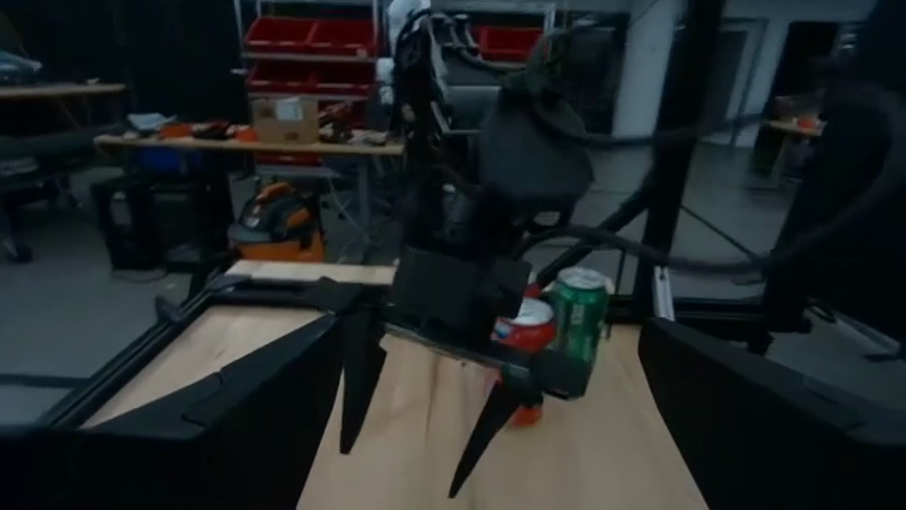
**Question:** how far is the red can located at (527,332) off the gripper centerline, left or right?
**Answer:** Right: 5.6 cm.

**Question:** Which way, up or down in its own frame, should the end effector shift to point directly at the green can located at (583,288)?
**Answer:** Down.

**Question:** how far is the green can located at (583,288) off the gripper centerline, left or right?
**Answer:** Right: 13.0 cm.

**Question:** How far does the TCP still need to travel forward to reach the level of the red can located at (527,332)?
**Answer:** 28.6 cm.

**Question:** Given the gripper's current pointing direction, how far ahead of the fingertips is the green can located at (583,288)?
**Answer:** 37.2 cm.

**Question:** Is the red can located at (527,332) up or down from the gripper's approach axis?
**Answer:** Down.

